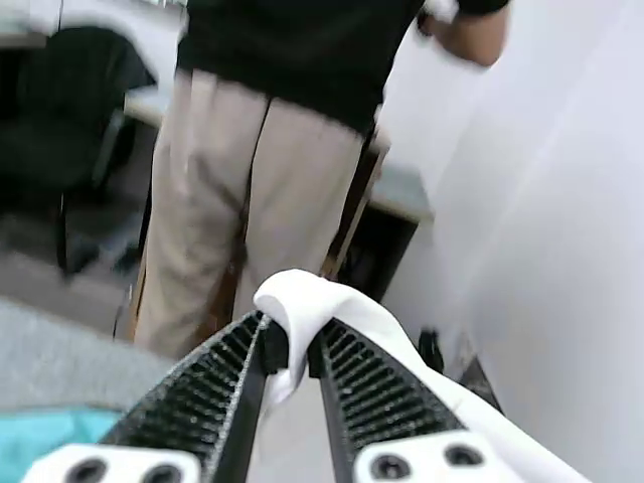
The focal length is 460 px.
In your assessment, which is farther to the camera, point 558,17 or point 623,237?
point 558,17

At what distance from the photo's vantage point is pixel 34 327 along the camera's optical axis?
2.320ft

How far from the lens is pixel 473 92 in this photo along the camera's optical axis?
4.692ft

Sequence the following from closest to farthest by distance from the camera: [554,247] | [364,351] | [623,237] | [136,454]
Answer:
[136,454] < [364,351] < [623,237] < [554,247]

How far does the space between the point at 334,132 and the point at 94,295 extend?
1.279 meters

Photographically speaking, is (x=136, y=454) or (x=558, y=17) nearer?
(x=136, y=454)

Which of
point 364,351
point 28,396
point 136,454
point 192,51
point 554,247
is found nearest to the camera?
point 136,454

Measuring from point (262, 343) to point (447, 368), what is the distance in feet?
5.270

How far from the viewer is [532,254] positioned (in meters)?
1.212

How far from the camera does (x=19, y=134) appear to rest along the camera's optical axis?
1.523 metres

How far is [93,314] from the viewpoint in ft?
5.110

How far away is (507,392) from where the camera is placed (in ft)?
4.103

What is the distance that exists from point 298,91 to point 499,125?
897 millimetres

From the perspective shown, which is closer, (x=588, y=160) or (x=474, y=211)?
(x=588, y=160)

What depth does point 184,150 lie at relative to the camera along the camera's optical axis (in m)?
0.733

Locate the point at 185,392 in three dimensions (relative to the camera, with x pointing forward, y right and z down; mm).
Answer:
(92, -25, 31)

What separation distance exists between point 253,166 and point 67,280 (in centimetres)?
123.5

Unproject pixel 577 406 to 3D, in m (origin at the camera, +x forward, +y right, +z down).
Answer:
(0.997, 0.583, 0.370)

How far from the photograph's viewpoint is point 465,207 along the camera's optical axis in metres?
1.473

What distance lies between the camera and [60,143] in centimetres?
156.0

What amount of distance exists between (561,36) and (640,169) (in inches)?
17.81

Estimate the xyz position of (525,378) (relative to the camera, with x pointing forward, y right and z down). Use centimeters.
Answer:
(118.1, 55.7, 36.7)

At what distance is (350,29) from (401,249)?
94.8 cm
